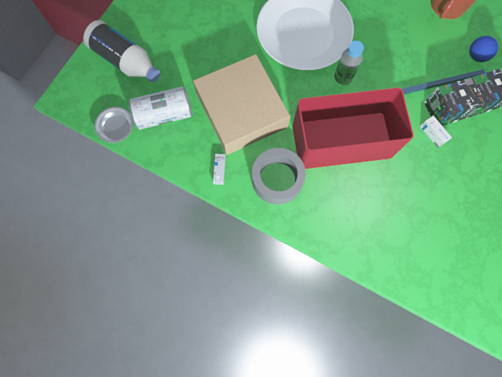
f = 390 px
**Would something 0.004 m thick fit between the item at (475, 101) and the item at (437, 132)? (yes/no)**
yes

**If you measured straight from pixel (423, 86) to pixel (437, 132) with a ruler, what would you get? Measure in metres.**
0.120 m

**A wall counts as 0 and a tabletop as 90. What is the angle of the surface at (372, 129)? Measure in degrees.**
90°

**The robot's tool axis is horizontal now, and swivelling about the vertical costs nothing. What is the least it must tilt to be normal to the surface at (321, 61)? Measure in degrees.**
64°

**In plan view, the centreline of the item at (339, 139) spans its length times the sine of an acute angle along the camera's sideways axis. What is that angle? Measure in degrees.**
82°

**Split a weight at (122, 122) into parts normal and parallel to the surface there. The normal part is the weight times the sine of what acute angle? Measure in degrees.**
90°

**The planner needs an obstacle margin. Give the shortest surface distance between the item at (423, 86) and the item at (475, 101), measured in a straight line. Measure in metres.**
0.020 m

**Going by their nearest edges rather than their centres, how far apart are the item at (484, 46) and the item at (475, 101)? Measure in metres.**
0.043 m

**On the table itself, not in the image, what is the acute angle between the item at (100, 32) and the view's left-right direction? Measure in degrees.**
37°

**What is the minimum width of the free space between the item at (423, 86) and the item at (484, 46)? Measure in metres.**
0.015 m

